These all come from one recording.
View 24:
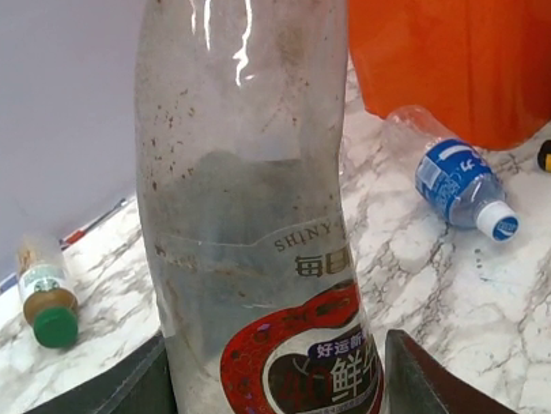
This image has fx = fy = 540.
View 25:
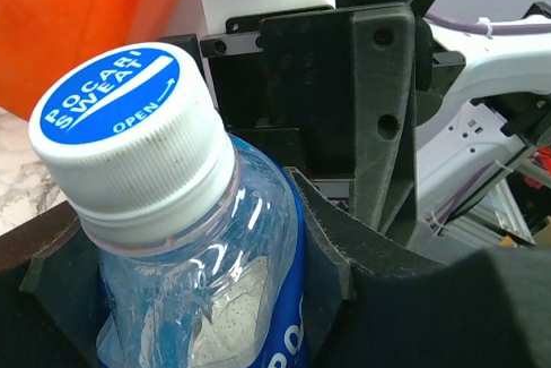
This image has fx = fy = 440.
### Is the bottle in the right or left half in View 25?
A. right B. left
B

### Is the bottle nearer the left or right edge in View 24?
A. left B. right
B

